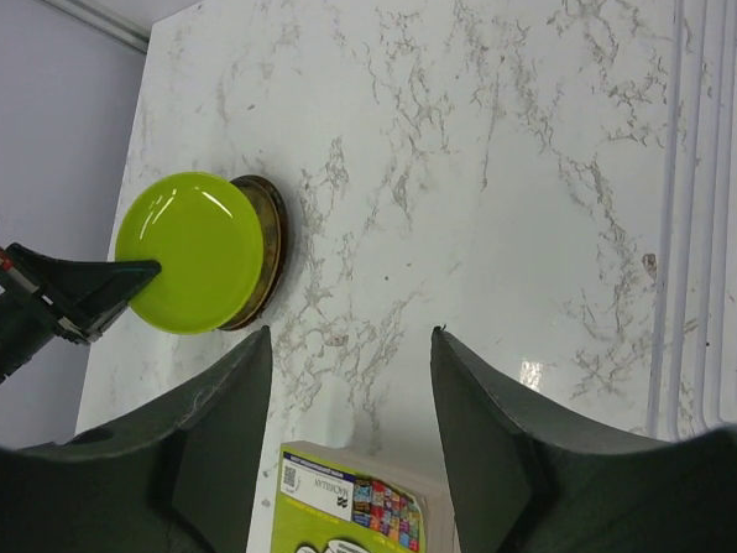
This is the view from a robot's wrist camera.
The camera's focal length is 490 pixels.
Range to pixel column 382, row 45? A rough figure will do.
Roughly 17 in.
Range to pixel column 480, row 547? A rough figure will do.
Roughly 4 in.
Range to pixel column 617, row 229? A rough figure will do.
Roughly 11 in.
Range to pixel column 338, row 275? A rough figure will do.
Roughly 17 in.
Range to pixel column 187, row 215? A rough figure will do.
Roughly 18 in.
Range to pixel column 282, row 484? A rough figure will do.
Roughly 13 in.
